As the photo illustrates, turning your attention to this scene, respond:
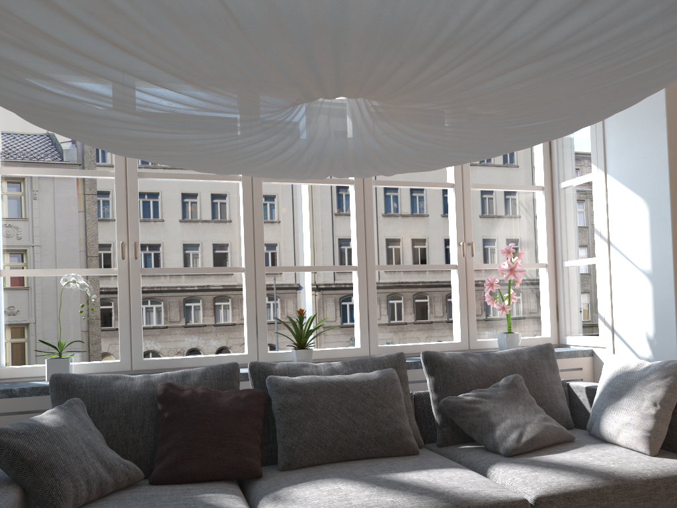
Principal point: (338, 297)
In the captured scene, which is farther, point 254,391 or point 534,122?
point 254,391

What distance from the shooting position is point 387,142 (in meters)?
1.21

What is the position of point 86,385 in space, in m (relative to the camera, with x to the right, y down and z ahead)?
(-1.09, 0.38, 2.54)

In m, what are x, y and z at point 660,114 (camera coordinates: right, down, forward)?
(1.74, -0.99, 3.17)

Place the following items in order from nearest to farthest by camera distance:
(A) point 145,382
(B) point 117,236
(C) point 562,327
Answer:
(A) point 145,382 → (B) point 117,236 → (C) point 562,327

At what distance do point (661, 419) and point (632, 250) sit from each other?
45.9 inches

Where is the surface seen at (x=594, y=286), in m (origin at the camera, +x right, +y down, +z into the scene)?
(22.91, -1.01, 52.42)

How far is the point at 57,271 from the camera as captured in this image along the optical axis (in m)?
3.09

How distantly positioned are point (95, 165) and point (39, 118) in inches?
2375

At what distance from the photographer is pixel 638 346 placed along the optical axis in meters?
3.36

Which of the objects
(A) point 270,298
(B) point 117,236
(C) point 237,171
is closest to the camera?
(C) point 237,171

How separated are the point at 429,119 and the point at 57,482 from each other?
177 centimetres

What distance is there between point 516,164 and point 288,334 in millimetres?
26065

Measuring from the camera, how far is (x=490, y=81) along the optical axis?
0.88 metres

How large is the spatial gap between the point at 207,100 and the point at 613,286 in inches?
127

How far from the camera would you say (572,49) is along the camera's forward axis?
803mm

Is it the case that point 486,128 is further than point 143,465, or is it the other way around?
point 143,465

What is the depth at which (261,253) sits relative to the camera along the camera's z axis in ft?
11.2

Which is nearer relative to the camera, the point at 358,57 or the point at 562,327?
the point at 358,57

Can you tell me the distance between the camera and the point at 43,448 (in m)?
2.08

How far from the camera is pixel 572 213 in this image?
2932cm

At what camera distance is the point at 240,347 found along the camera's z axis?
187ft

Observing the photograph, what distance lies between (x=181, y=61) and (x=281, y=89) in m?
0.16
